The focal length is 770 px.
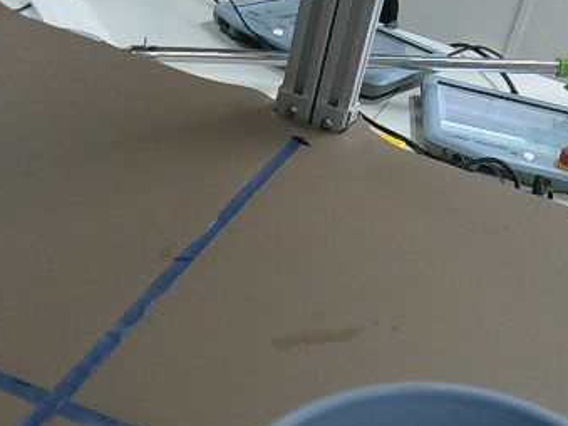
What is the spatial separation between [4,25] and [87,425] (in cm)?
48.2

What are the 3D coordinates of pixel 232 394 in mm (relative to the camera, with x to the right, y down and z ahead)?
(-26, 92, 390)

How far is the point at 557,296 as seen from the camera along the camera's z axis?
1.725ft

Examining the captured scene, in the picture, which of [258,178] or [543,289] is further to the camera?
[258,178]

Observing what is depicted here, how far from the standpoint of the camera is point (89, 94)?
2.114 feet

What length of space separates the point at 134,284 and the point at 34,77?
0.273 m

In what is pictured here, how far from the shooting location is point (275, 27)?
3.614 feet

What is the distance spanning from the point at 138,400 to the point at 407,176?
0.332 meters

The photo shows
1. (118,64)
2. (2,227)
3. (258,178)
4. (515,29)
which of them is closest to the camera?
(2,227)

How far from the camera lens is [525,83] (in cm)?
114.6

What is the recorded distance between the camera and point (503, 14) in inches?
95.09

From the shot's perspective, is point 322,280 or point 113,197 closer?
point 322,280

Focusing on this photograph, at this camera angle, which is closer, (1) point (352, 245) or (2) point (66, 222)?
(2) point (66, 222)

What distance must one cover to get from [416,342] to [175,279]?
147mm

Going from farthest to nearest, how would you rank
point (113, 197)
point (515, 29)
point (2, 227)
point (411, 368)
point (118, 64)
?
point (515, 29)
point (118, 64)
point (113, 197)
point (2, 227)
point (411, 368)

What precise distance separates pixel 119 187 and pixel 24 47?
0.753ft

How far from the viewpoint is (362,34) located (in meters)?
0.620

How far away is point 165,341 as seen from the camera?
1.360 ft

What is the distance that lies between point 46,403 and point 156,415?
50 mm

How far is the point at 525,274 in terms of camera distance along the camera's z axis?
1.782ft

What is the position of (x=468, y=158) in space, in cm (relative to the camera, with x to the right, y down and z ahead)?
(21.3, -6.3, 88.5)

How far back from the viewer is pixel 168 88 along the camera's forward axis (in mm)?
684

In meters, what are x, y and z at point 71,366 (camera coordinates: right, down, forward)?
(-0.104, 0.075, 0.388)
